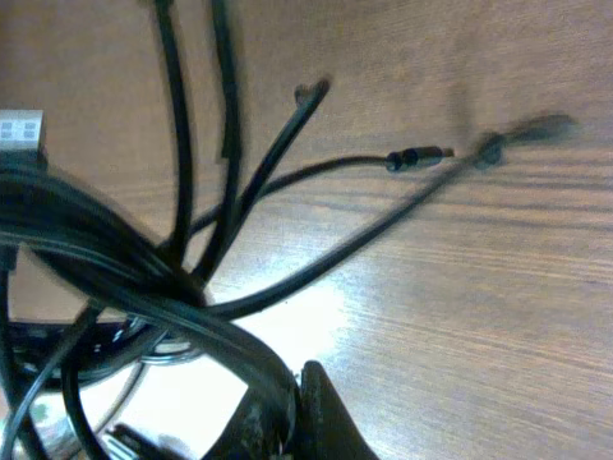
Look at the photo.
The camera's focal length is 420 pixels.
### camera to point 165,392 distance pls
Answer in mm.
481 mm

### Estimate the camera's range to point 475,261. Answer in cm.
22 cm

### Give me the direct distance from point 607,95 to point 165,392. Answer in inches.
19 in

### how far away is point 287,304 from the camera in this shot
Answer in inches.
13 in

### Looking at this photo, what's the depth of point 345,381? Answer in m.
0.30 m

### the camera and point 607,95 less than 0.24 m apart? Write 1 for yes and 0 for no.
1

